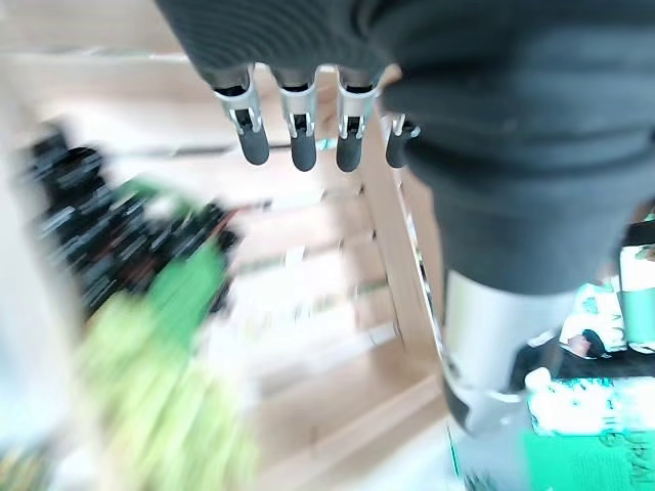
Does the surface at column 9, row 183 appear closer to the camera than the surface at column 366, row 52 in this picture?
no
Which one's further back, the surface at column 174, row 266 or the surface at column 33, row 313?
the surface at column 174, row 266
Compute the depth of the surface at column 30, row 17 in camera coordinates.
17.0 cm
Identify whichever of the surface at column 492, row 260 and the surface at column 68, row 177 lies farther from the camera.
the surface at column 68, row 177
